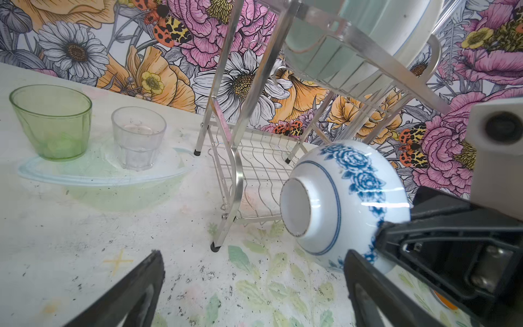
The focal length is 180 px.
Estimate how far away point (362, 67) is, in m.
0.23
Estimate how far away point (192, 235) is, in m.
0.31
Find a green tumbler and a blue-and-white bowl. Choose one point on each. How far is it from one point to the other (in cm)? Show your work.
Green tumbler: pixel (51, 108), depth ≈ 29.9 cm
Blue-and-white bowl: pixel (344, 193), depth ≈ 13.3 cm
Gap in the image plane ≈ 40.8 cm
Depth gap = 29.9 - 13.3 = 16.6 cm
Straight-line distance = sqrt(gap in the image plane^2 + depth gap^2) = sqrt(40.8^2 + 16.6^2) = 44.0 cm
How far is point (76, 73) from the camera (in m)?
0.48
